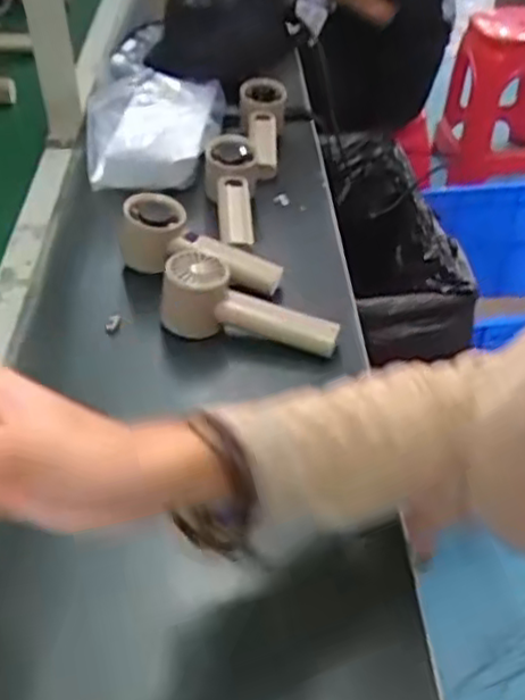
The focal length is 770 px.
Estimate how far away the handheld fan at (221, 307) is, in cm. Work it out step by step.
Edge pixels: (160, 303), (340, 328)
Physical size: about 15.8 cm
Size in the image = sqrt((340 - 160)^2 + (328 - 303)^2) = 182 px
Depth = focal length * physical size / size in the image = 770 * 15.8 / 182 = 66.8 cm
